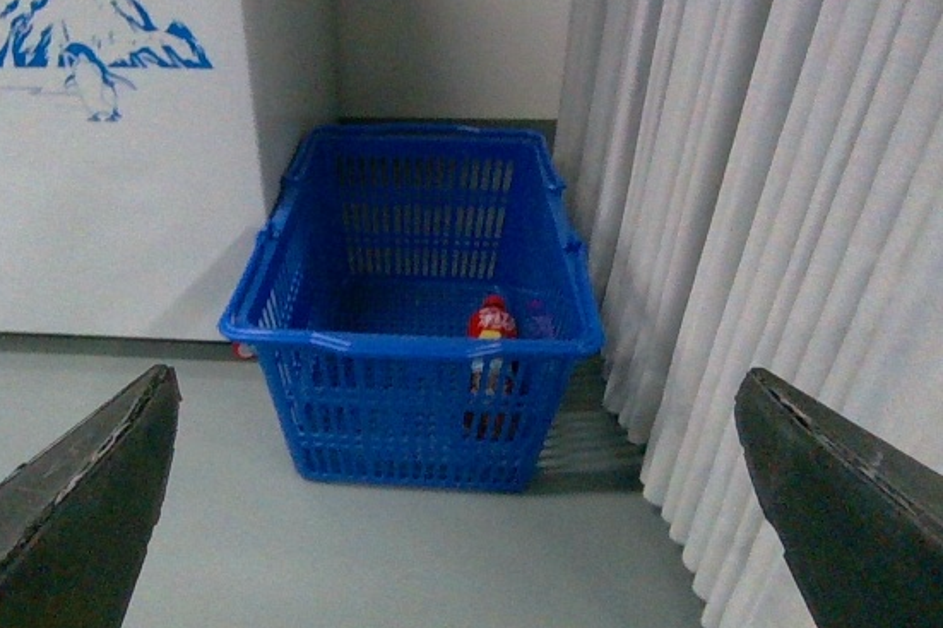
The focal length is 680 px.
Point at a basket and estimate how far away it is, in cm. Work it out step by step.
Location: (396, 409)
Edge pixels: (235, 293), (597, 315)
Apparent span = sqrt((597 - 235)^2 + (315 - 293)^2) = 363 px
Actual span: about 33.2 cm
Distance from the camera = focal length * actual span / apparent span = 680 * 33.2 / 363 = 62.2 cm
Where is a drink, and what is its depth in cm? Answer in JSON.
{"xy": [492, 319], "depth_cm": 84.1}
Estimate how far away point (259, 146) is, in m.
0.739
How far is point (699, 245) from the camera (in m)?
0.597
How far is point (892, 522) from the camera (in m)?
0.073
